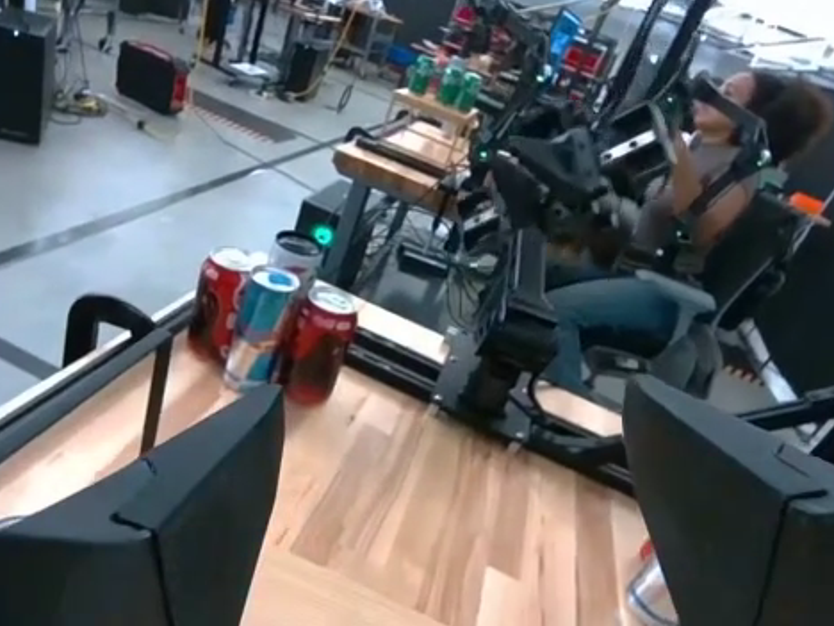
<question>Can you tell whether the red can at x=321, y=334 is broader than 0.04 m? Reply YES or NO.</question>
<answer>YES</answer>
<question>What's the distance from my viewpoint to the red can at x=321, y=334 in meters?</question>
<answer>0.608 m</answer>
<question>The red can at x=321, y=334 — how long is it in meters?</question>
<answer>0.137 m</answer>
